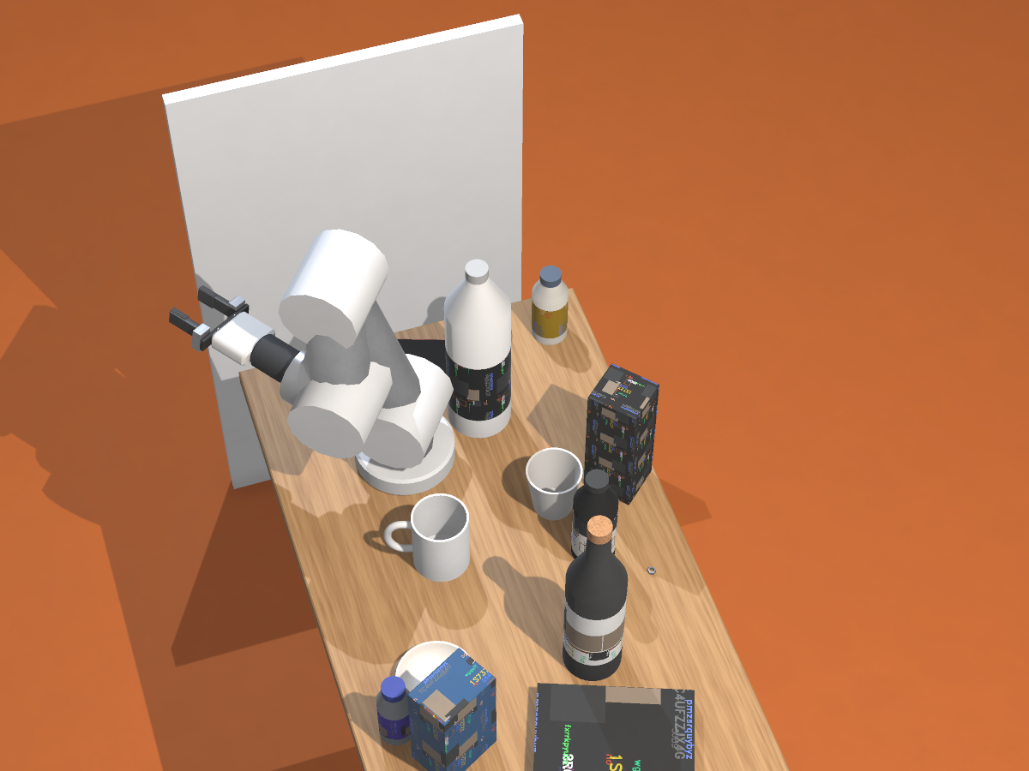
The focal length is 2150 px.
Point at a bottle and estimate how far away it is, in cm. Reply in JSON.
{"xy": [550, 307], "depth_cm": 300.8}
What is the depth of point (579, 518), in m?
2.771
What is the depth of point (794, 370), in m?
3.879
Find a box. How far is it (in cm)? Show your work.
Location: (622, 430)
Endpoints: (586, 431), (653, 437)
Apparent size = √((653 - 586)² + (437 - 431)²) = 67 px
Actual size ≈ 9.2 cm
Depth = focal length · actual size / apparent size = 2150 · 9.2 / 67 = 295.2 cm
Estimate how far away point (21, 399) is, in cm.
383.5
